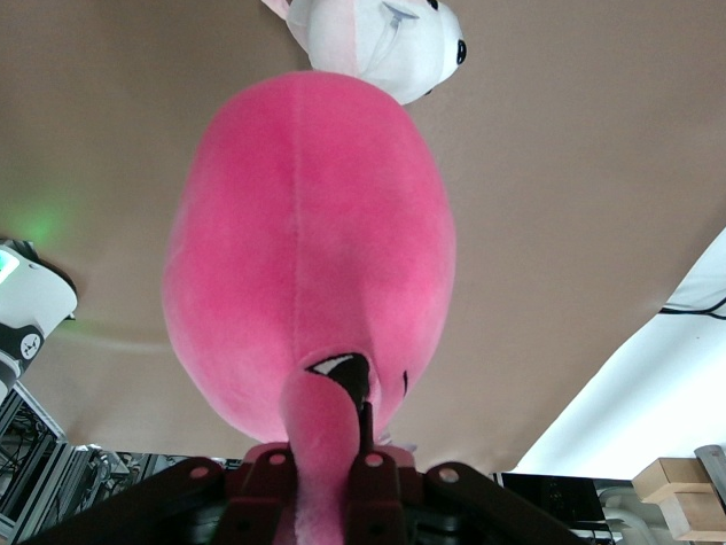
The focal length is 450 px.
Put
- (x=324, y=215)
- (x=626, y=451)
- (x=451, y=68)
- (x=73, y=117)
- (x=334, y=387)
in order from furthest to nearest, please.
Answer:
(x=626, y=451) → (x=73, y=117) → (x=451, y=68) → (x=324, y=215) → (x=334, y=387)

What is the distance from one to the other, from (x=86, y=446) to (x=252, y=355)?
130.1 cm

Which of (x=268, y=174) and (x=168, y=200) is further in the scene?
(x=168, y=200)

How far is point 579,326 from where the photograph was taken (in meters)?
0.78

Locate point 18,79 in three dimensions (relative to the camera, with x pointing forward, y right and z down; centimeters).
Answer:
(47.6, -36.8, -20.6)

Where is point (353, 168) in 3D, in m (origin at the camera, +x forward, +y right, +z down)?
(0.178, -0.004, -0.042)

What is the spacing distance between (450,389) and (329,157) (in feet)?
2.75

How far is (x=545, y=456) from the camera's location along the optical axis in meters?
1.18

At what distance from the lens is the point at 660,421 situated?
1.02 m

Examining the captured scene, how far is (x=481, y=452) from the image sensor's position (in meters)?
1.17

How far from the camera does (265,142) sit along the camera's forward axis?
0.18 meters

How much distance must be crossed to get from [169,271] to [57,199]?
52.4 cm

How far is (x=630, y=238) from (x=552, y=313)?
182 millimetres

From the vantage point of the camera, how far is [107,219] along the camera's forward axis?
60.9cm

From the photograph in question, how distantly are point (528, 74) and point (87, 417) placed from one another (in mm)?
1147

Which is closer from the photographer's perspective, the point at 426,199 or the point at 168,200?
the point at 426,199

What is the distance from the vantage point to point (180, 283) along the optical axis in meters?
0.17

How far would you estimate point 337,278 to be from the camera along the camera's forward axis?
0.16m

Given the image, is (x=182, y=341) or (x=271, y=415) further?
(x=182, y=341)

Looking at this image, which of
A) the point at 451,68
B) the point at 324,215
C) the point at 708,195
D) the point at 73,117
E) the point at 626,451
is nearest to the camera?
the point at 324,215

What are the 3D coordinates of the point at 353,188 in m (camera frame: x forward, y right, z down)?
(0.174, -0.004, -0.033)

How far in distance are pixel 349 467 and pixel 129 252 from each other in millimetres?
643

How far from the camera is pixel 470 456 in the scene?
119.4 cm
